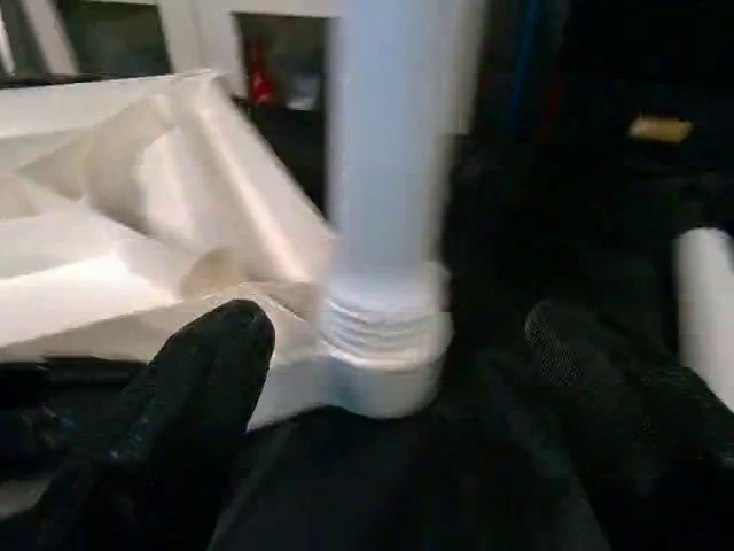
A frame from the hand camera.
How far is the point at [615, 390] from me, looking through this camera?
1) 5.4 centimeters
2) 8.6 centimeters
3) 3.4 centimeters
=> 2
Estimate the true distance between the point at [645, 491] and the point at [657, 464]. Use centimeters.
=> 0.6 centimeters.
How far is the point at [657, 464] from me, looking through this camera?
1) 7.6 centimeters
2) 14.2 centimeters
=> 1
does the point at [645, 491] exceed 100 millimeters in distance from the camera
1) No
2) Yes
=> 1
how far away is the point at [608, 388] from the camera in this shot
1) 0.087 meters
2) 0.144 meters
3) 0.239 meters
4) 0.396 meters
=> 1
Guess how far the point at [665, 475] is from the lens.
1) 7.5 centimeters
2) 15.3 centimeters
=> 1
